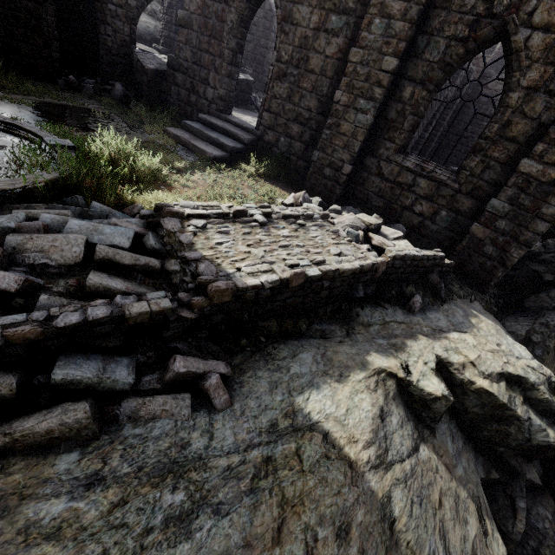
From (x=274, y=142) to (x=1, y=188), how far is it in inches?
316

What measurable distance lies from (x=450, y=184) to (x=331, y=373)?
6577 millimetres

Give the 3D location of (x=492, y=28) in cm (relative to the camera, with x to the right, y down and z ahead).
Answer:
(473, -549, 611)

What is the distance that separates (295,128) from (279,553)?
33.1 ft

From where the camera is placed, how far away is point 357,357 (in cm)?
413

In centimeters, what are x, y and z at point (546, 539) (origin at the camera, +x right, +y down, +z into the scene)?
(515, 502, 531)

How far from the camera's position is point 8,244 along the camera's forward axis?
2.94 meters

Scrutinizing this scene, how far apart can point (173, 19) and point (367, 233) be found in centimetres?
1789

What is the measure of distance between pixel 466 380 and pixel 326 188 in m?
6.51

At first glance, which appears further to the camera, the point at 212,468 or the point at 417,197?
the point at 417,197

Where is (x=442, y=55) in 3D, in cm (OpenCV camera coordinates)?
(400, -536, 671)

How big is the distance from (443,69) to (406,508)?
8905 mm

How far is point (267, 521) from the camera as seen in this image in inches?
91.0

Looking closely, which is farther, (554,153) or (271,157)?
(271,157)

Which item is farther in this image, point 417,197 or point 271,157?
point 271,157

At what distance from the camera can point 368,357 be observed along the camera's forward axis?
4.18 m

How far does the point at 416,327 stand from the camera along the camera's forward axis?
5.38m

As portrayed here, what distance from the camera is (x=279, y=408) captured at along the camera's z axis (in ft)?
10.2

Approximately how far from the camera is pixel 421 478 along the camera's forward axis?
11.1 ft

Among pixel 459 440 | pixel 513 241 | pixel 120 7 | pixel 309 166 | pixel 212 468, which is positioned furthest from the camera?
pixel 120 7

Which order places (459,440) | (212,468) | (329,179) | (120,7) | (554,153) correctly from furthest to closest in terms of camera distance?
(120,7)
(329,179)
(554,153)
(459,440)
(212,468)

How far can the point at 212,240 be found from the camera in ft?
13.4

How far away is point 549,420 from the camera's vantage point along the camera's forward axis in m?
5.35
